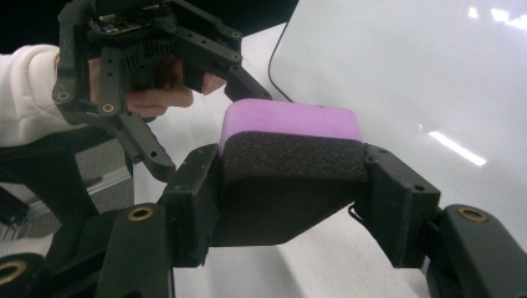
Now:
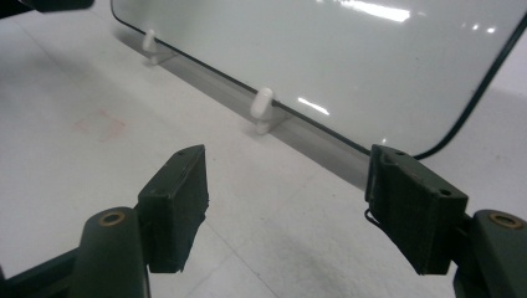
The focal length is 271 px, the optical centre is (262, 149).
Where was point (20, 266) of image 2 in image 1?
out of view
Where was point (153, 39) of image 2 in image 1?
hidden
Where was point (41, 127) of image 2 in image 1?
hidden
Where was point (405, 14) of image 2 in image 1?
out of view
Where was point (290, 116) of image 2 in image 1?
hidden
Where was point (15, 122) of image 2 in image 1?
hidden
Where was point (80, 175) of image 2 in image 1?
[227, 280]
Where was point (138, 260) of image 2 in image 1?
on the gripper
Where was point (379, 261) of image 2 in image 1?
out of view
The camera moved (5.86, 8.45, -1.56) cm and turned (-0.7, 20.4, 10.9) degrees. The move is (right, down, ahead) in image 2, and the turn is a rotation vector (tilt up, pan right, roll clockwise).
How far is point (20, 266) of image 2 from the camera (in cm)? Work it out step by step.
Same point in image 1: out of view, so can't triangulate
Depth by eye ~ 15.4 cm
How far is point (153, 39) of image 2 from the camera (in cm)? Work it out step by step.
Same point in image 1: hidden, so can't triangulate
Depth by eye ~ 27.7 cm
